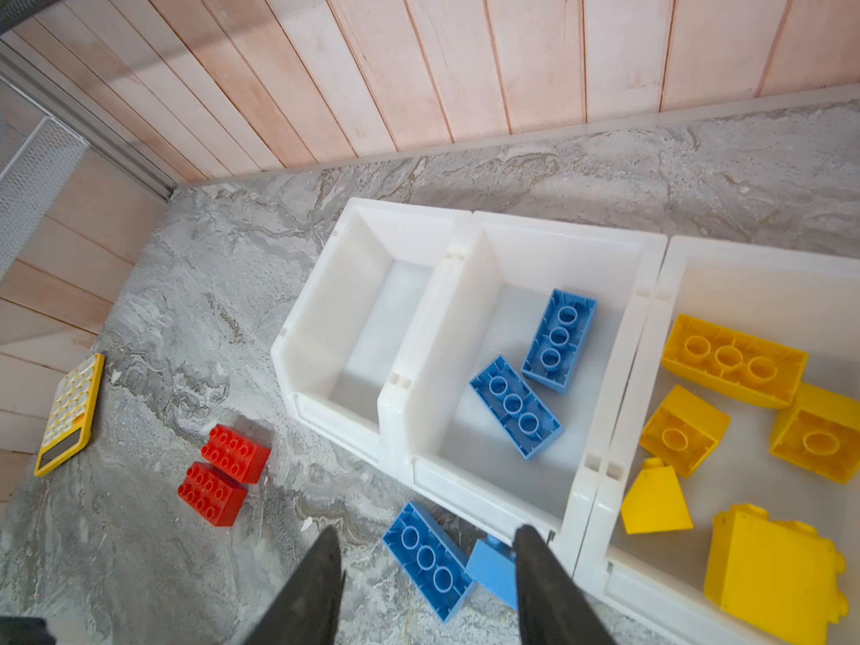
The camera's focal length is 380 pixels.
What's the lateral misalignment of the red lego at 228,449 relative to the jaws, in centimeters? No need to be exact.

18 cm left

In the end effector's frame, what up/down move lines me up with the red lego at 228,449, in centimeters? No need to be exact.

16 cm down

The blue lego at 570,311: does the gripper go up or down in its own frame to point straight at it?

down

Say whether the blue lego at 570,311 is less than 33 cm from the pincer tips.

yes

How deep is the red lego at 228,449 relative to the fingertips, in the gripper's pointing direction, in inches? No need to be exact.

8 in

